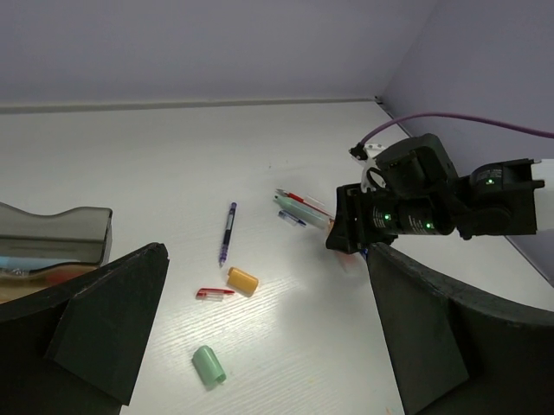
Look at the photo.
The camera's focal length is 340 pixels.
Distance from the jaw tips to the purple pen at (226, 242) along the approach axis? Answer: Approx. 20.1 centimetres.
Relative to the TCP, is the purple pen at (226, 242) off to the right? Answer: no
